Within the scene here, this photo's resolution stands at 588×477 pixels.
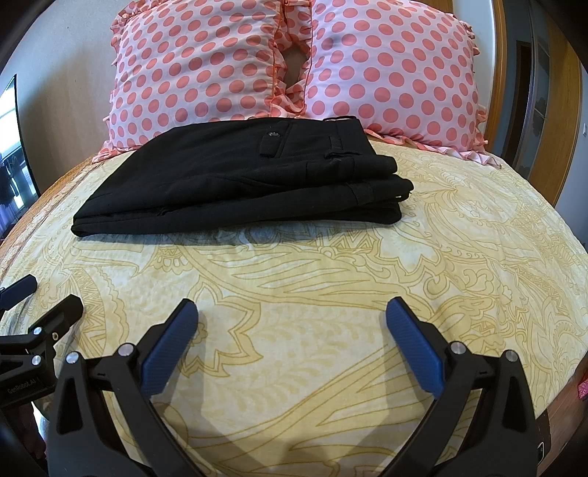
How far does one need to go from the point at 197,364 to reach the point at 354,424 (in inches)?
3.00

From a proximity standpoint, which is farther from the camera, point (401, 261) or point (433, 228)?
point (433, 228)

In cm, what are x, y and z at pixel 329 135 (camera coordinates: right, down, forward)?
(4.2, -12.2, 24.3)

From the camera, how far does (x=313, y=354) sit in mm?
95

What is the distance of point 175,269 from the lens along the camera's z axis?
0.440ft

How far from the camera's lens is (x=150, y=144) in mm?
260

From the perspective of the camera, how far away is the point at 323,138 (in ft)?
0.767

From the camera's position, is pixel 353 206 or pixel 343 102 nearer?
pixel 353 206

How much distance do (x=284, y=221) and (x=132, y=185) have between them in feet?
0.514

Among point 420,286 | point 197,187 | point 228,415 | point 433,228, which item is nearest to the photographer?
point 228,415

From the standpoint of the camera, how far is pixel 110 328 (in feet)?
0.311

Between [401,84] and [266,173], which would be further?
[401,84]

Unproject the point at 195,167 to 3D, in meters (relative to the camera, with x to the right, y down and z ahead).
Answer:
(-0.096, -0.071, 0.200)

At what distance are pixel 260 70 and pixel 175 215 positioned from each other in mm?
358

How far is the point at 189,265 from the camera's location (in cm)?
13.7

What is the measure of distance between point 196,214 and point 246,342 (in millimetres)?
92

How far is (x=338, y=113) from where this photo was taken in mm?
345

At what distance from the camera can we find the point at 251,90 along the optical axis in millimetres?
344

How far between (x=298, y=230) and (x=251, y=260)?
0.043 meters

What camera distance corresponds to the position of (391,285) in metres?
0.124

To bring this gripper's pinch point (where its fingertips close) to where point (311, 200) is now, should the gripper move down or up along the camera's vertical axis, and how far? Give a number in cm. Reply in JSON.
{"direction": "up", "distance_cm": 6.2}

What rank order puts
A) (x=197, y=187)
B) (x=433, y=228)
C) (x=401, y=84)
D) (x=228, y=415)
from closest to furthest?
(x=228, y=415) < (x=197, y=187) < (x=433, y=228) < (x=401, y=84)

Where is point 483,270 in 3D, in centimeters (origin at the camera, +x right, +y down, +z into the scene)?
(14.2, 2.3, 12.3)

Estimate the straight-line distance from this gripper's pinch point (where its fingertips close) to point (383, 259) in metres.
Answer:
0.063

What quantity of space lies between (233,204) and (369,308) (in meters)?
0.105

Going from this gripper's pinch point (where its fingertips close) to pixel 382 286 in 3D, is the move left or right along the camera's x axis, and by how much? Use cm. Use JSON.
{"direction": "right", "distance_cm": 5.1}

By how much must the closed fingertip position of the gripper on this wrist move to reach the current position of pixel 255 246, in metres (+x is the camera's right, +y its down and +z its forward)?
(-0.026, -0.032, 0.021)
